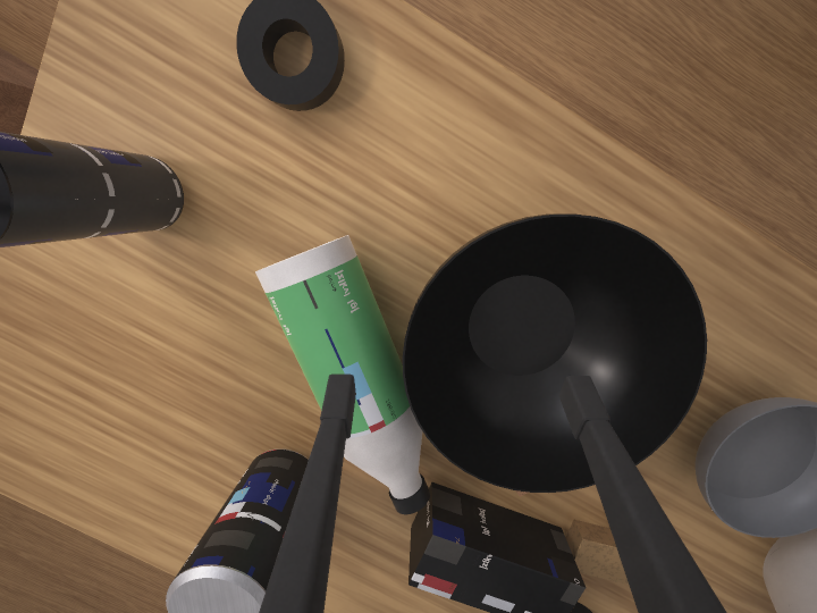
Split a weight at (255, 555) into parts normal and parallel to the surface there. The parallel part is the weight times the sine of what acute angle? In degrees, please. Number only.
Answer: 90
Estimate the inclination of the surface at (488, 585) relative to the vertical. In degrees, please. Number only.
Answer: 90
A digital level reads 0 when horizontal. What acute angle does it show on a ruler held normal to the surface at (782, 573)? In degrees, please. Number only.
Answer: 17
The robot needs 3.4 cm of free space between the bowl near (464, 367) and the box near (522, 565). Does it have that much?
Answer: Yes.
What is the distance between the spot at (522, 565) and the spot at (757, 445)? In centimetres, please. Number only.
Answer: 21.2
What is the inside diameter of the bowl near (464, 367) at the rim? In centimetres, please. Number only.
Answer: 17.2
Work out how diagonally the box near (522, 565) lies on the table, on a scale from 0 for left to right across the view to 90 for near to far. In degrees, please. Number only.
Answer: 21
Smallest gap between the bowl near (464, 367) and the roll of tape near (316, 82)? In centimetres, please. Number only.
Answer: 13.5
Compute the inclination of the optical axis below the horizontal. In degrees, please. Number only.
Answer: 75
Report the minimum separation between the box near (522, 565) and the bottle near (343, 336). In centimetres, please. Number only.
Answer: 1.4
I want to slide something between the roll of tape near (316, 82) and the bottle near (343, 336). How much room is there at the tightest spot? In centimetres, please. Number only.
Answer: 8.8
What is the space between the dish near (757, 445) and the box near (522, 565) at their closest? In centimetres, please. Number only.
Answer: 11.1
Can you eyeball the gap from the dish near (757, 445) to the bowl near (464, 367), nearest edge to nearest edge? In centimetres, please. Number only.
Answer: 7.8
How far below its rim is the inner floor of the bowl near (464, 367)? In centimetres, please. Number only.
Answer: 7.6
